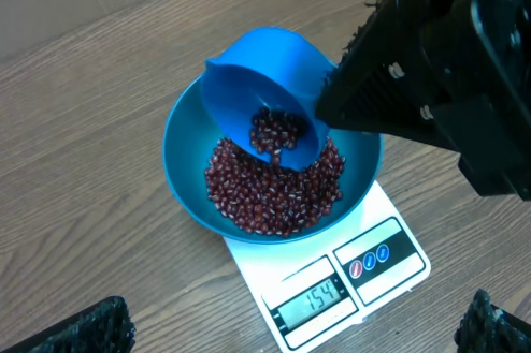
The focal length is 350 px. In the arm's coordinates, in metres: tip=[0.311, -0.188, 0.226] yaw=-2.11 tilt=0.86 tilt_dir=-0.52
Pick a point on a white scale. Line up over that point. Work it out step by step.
White scale: pixel (387, 258)
Going straight down, the gripper lands at: (302, 333)
Error right in the picture: about 0.076 m
Error up in the picture: about 0.064 m
Picture right, in the arm's axes = (cos(yaw), sin(yaw)) = (cos(-2.11), sin(-2.11)) = (-0.513, -0.858)
Picture up, in the arm's axes = (-sin(yaw), cos(yaw)) = (0.858, -0.513)
Move = error right * picture right + error up * picture up = 0.076 * (-0.513, -0.858) + 0.064 * (0.858, -0.513) = (0.016, -0.098) m
Goal = tip + move = (0.311, -0.188) + (0.016, -0.098) = (0.327, -0.286) m
Length of the move = sqrt(0.016^2 + (-0.098)^2) = 0.099 m
Lined up before moving (within 0.02 m)? 0.099 >= 0.02, so no
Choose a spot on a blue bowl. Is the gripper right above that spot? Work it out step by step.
Blue bowl: pixel (176, 161)
Going straight down, the gripper lands at: (302, 333)
Error right in the picture: about -0.101 m
Error up in the picture: about 0.124 m
Picture right, in the arm's axes = (cos(yaw), sin(yaw)) = (cos(-2.11), sin(-2.11)) = (-0.513, -0.858)
Picture up, in the arm's axes = (-sin(yaw), cos(yaw)) = (0.858, -0.513)
Move = error right * picture right + error up * picture up = -0.101 * (-0.513, -0.858) + 0.124 * (0.858, -0.513) = (0.158, 0.023) m
Goal = tip + move = (0.311, -0.188) + (0.158, 0.023) = (0.469, -0.165) m
Length of the move = sqrt(0.158^2 + 0.023^2) = 0.160 m
Lined up (within 0.02 m)? 0.160 >= 0.02, so no
